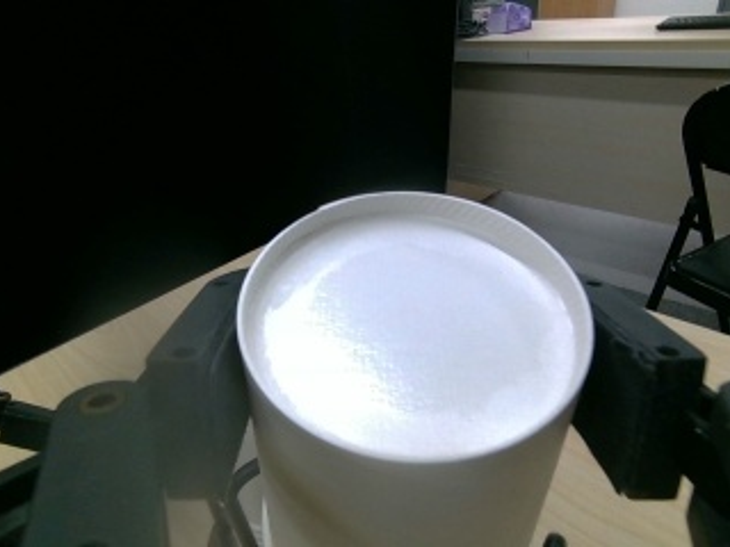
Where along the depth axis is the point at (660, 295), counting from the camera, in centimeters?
About 102.7 cm
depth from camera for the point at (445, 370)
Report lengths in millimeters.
About 76 mm
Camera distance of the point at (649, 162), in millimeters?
About 1449 mm
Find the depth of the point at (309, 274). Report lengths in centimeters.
About 9.0 cm
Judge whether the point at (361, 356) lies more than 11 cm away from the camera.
Nope
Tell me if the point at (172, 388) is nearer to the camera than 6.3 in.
Yep
